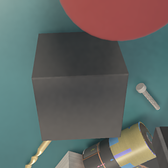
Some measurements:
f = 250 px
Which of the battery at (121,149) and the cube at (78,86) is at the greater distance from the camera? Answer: the battery
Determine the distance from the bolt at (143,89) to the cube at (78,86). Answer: ~0.080 m
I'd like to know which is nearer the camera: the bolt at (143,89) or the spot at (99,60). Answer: the spot at (99,60)
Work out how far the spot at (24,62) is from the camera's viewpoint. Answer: ~0.185 m
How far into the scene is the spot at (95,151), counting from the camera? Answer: ~0.230 m
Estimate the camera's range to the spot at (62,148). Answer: ~0.251 m
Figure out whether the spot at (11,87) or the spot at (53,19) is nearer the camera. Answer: the spot at (53,19)
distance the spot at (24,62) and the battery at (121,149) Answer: ~0.109 m
